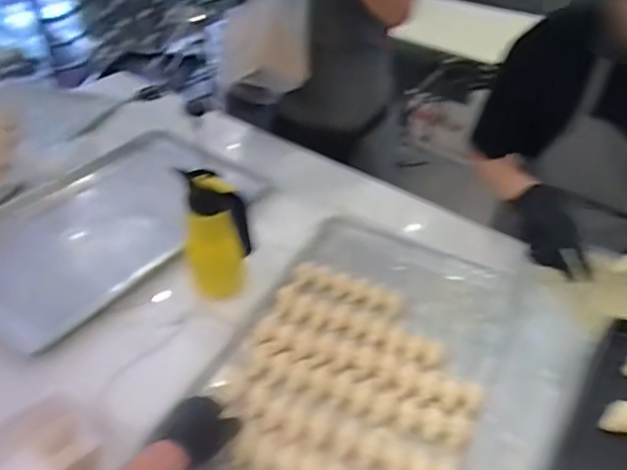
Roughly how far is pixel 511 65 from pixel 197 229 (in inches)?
25.89

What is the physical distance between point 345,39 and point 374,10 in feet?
0.537

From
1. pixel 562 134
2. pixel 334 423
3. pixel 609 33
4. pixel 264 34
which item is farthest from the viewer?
pixel 264 34

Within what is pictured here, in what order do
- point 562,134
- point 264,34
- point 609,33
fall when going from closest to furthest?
point 609,33, point 562,134, point 264,34

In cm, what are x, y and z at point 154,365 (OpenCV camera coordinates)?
(-27.4, 22.5, 89.0)

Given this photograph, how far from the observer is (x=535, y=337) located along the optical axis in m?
0.818

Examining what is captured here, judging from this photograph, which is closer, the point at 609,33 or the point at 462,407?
the point at 462,407

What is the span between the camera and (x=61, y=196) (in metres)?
1.273

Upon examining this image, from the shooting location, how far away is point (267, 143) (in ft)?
3.870

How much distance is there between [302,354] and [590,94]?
65.3cm

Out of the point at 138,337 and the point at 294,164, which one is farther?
the point at 294,164

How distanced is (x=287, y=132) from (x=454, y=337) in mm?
697

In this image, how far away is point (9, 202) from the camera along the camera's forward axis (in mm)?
1207

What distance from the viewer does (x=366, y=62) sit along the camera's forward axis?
1.277 m

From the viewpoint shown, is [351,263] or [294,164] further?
[294,164]

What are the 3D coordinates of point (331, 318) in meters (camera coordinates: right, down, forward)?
(0.031, 0.143, 0.884)

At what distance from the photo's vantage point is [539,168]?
3.185ft

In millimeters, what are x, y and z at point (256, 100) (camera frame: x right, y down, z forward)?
(-143, -341, 1309)

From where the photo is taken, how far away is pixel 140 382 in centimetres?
87.2

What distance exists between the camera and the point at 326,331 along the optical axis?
0.862 metres

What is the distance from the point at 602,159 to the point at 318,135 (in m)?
0.629

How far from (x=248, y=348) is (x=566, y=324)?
1.663 feet

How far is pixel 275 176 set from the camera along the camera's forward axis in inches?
46.13
